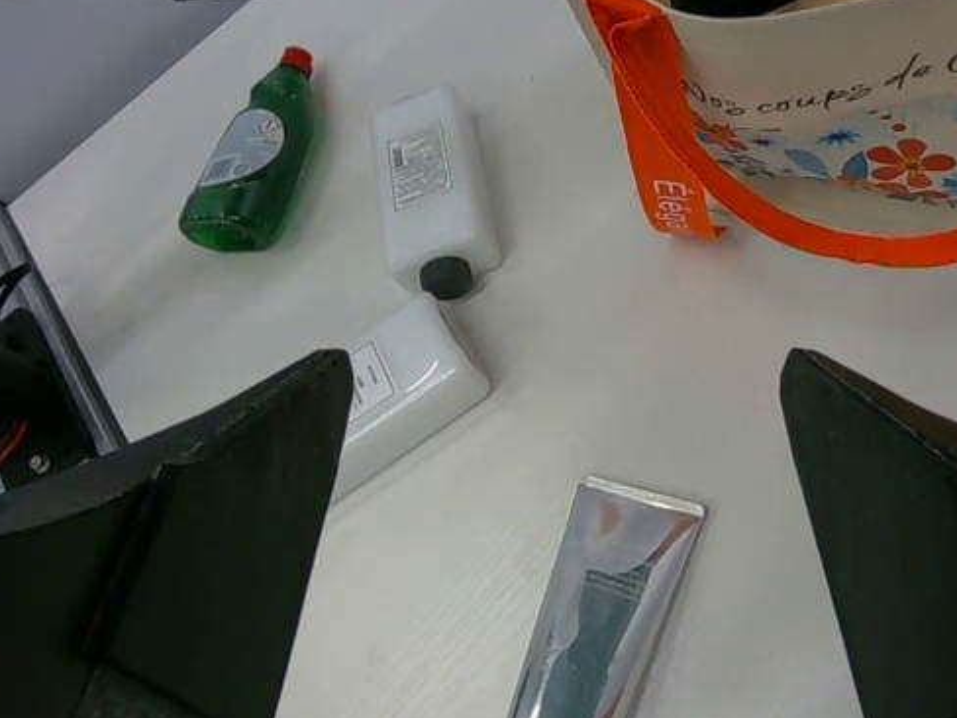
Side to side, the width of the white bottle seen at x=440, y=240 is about 7.8 cm.
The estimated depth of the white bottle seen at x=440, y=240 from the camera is 52.9 cm.
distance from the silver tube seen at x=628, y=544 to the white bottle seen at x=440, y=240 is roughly 23.5 cm
